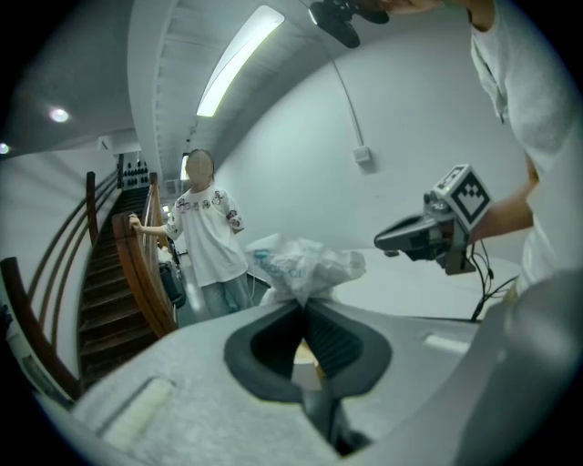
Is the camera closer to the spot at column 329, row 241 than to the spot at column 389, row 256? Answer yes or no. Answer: no
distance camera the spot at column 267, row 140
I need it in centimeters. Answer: 121.3 cm, roughly.
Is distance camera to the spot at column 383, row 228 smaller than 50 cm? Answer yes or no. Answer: no
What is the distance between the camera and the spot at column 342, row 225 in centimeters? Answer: Somewhere near 91.8 cm.
